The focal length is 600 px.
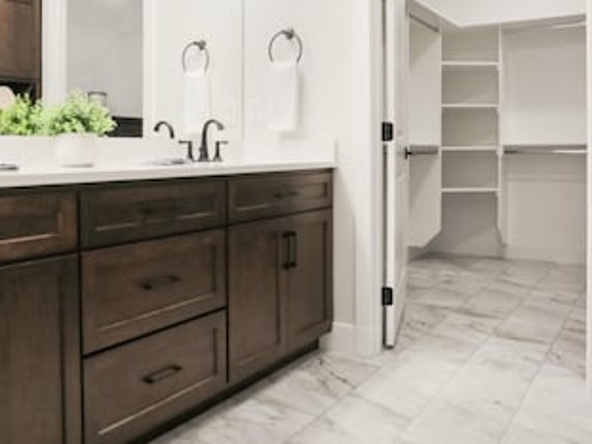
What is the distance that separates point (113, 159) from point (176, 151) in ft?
1.18

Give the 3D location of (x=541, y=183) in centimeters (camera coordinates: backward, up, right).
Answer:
(-518, 35, 206)

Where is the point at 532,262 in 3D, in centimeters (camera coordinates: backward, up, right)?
(-524, -31, 197)

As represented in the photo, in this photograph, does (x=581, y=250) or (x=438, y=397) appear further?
(x=581, y=250)

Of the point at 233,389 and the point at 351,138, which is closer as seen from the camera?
the point at 233,389

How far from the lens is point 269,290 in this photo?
8.25 feet

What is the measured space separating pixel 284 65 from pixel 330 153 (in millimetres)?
492

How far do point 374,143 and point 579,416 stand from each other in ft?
4.44

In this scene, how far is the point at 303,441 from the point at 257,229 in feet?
2.56

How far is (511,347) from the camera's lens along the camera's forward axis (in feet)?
10.2

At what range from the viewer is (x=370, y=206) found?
113 inches

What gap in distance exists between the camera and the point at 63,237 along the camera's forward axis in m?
1.60

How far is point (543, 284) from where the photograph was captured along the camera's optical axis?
443 centimetres

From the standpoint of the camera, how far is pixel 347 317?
3.01 m

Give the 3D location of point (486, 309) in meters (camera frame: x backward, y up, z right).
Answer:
(-3.81, -0.51, 1.15)

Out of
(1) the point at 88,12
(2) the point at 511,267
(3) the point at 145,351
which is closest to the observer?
(3) the point at 145,351

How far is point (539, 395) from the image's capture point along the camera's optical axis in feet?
8.37

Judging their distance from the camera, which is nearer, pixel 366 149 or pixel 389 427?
pixel 389 427

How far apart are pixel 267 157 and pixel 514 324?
168 cm

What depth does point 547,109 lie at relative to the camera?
5083mm

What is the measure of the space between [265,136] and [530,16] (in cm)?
282

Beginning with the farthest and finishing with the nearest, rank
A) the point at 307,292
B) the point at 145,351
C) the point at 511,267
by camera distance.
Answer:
1. the point at 511,267
2. the point at 307,292
3. the point at 145,351

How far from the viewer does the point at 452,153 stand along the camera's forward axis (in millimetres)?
5501
